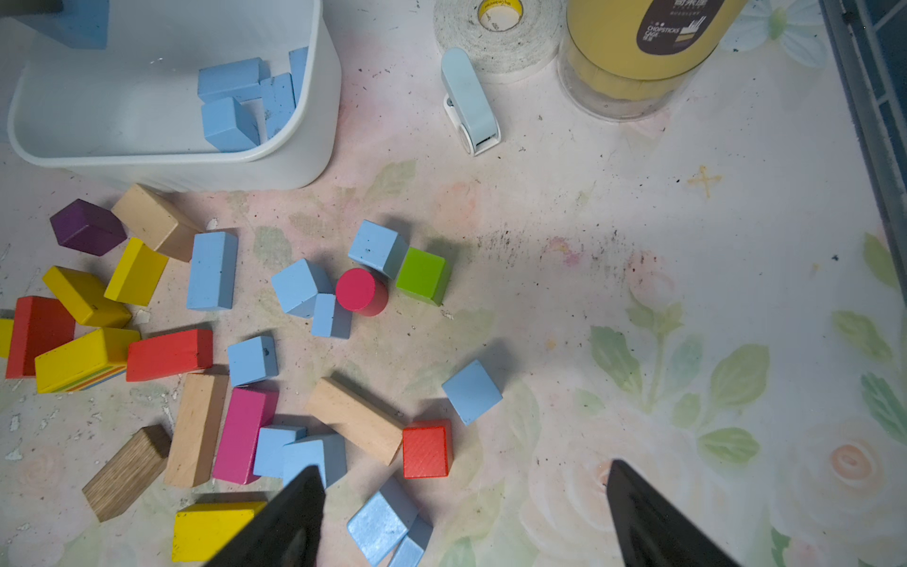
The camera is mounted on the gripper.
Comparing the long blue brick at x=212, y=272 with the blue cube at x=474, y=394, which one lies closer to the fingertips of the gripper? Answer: blue cube
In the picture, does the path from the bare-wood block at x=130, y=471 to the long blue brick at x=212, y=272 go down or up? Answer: up
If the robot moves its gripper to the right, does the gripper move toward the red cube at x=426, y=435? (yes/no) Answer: No
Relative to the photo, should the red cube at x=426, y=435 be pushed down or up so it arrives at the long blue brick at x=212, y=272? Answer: up
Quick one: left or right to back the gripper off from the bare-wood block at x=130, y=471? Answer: right
